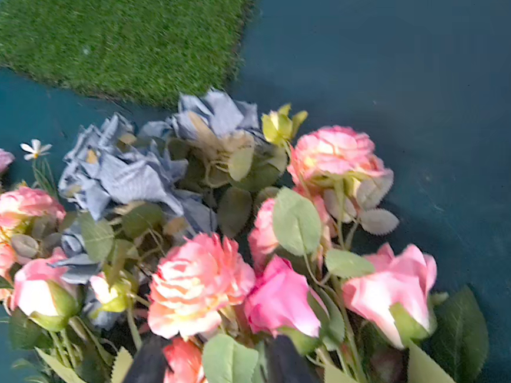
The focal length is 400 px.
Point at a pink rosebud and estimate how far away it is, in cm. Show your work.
Position in the image: (401, 280)
Edges: (374, 322), (428, 255)
Apparent size = sqrt((428 - 374)**2 + (322 - 255)**2) = 86 px
Physical size ~ 5.8 cm
Depth = focal length * physical size / apparent size = 400 * 5.8 / 86 = 27.0 cm
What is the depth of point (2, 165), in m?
0.518
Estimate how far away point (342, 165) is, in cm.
29.7
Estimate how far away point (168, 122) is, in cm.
40.7
